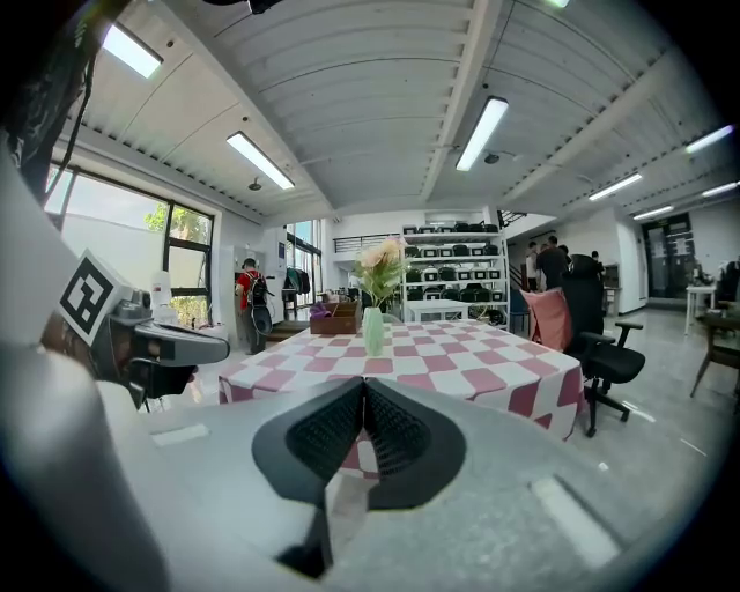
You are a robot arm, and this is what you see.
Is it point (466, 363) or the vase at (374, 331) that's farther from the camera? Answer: vase at (374, 331)
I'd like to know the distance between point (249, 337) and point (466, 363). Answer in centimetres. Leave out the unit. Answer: 293.6
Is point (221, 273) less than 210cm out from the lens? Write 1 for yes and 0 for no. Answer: 0
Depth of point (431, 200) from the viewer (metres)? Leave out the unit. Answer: 3.278
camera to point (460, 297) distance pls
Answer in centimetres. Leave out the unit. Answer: 282.6
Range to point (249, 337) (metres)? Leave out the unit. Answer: 2.377
